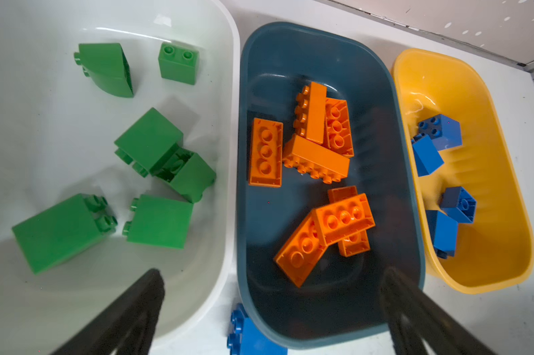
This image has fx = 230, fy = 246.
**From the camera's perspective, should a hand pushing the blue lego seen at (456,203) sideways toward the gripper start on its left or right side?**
right

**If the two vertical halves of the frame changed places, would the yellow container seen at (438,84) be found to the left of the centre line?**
yes

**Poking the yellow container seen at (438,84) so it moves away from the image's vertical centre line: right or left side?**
left

